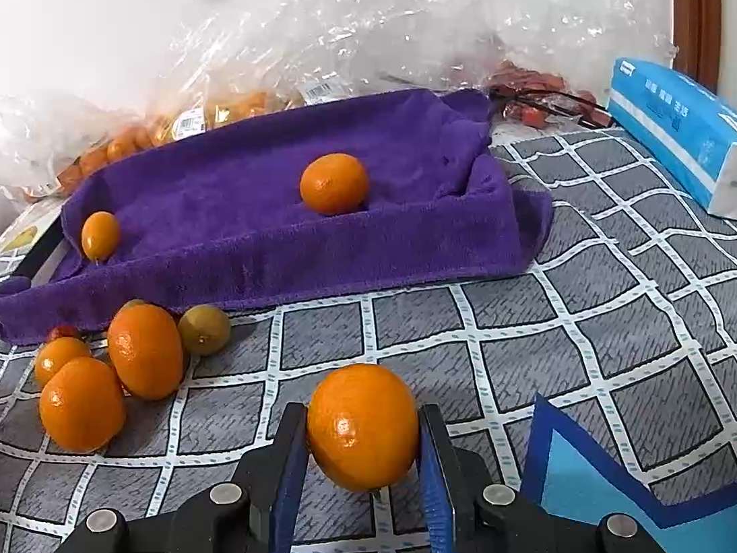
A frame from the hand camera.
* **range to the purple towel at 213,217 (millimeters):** 271
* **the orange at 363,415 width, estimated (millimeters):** 29
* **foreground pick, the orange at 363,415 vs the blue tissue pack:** orange
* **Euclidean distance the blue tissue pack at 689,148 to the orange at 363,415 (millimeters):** 264
